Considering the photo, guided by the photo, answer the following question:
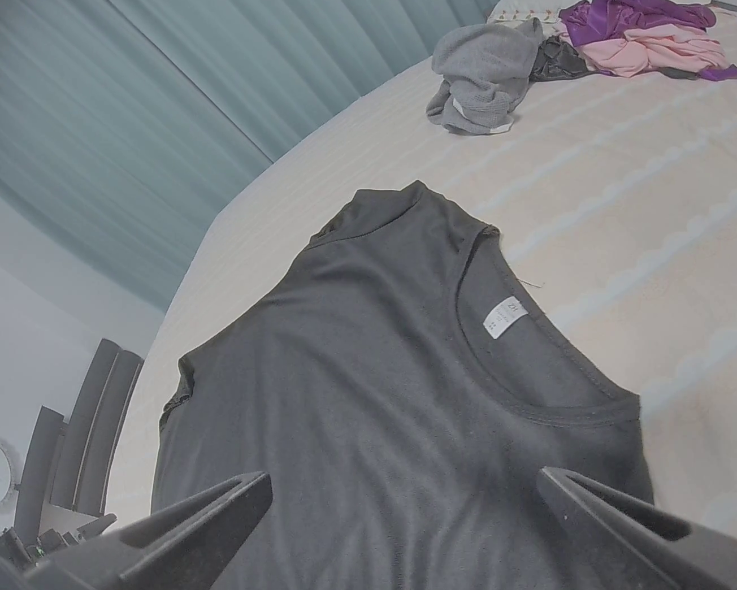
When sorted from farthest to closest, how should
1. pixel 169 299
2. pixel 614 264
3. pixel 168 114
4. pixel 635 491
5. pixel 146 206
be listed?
pixel 169 299 → pixel 146 206 → pixel 168 114 → pixel 614 264 → pixel 635 491

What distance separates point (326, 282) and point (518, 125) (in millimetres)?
328

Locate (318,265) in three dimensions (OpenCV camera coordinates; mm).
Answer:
(-64, -38, 376)

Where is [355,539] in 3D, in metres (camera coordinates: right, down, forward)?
(-0.013, 0.167, 0.161)

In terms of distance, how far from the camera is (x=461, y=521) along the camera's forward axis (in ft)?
0.44

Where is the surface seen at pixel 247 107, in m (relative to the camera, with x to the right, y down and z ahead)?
(-0.622, -0.962, 1.333)

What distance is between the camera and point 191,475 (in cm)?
31.8

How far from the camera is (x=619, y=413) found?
116 mm

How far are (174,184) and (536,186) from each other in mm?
1953

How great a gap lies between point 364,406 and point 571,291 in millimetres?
180

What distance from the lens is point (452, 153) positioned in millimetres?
380

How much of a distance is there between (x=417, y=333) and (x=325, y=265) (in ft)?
0.58

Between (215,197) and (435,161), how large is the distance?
5.537 ft

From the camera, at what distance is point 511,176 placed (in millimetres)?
285

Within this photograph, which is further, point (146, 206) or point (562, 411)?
point (146, 206)

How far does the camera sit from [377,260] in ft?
1.04

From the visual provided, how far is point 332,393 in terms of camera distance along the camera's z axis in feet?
0.83

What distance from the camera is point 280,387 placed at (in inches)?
11.79

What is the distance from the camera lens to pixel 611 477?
10.1 centimetres

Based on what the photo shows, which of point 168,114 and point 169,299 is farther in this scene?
point 169,299

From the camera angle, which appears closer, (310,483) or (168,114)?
(310,483)

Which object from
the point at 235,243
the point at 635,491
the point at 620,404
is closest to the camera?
the point at 635,491

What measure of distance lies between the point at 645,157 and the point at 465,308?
236 millimetres
